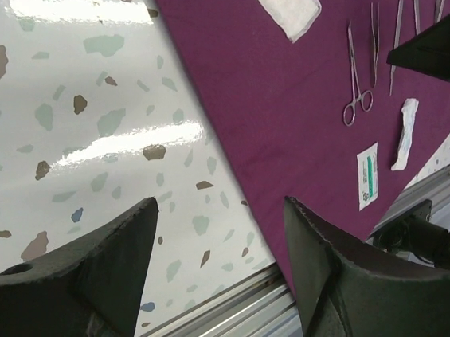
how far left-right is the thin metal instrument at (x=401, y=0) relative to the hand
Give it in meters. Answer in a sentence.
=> Taken left-right from the claw, the thin metal instrument at (x=401, y=0) is located 0.224 m to the right.
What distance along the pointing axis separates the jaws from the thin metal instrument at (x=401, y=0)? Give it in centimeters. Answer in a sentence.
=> The remaining forward travel before the fingers are even with the thin metal instrument at (x=401, y=0) is 32.8 cm.
